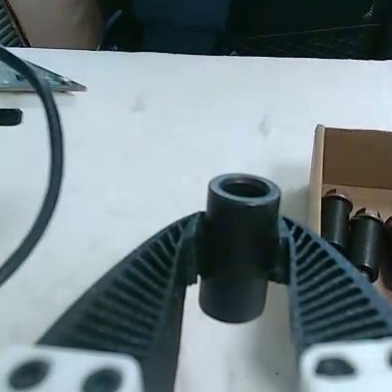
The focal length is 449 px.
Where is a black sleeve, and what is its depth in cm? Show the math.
Location: (241, 241)
Edge pixels: (238, 173), (238, 323)
Size in the image = 323 - 173 = 150 px
Physical size: about 4.4 cm
Depth = focal length * physical size / size in the image = 449 * 4.4 / 150 = 13.2 cm
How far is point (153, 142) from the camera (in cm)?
35.0
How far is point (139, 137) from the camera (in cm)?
35.5
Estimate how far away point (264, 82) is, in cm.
41.9
